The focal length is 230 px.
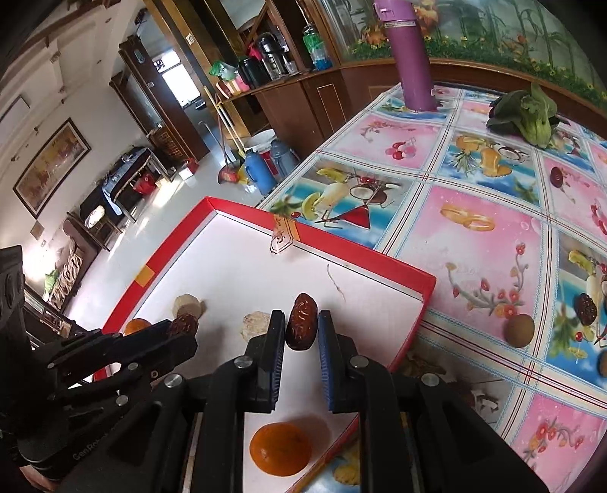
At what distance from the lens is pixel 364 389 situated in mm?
65

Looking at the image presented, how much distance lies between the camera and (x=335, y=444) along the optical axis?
9.1 cm

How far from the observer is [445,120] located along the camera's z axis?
26.8 centimetres

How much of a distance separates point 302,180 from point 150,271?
21.0 centimetres

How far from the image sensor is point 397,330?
0.420 ft

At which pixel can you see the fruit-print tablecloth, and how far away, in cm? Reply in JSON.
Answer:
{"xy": [474, 235], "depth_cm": 15.3}

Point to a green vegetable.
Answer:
(527,114)

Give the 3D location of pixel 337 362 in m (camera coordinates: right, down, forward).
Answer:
(0.013, 0.039, 0.079)

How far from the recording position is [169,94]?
2.346 metres

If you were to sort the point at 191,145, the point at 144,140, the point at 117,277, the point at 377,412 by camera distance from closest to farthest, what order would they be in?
the point at 377,412
the point at 117,277
the point at 191,145
the point at 144,140

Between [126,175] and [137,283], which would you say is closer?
[137,283]

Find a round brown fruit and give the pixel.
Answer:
(520,330)

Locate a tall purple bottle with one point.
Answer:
(410,57)

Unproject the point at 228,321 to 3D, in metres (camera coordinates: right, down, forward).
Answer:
(-0.057, 0.052, 0.174)

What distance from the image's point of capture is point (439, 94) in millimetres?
332

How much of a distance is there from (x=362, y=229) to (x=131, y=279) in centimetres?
235.6

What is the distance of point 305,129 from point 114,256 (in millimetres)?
2882

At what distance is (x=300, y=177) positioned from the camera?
0.266 meters

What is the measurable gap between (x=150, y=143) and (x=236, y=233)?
16.005 ft

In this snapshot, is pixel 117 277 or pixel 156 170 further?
pixel 156 170

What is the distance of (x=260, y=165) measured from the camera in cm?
152.2
